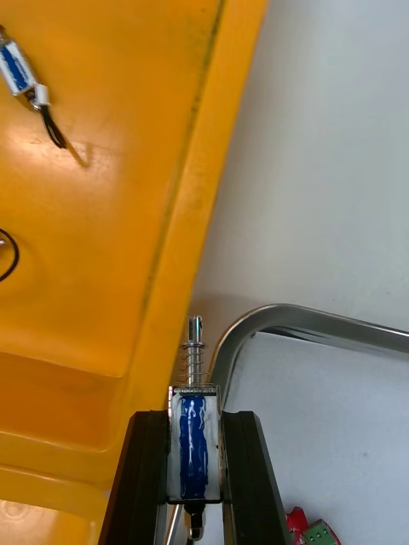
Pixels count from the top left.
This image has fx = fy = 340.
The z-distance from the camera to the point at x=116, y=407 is 18 centimetres.
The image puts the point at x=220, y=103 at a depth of 14 centimetres.
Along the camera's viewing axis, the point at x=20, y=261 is 20 centimetres out.
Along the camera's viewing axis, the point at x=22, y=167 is 20 centimetres out.
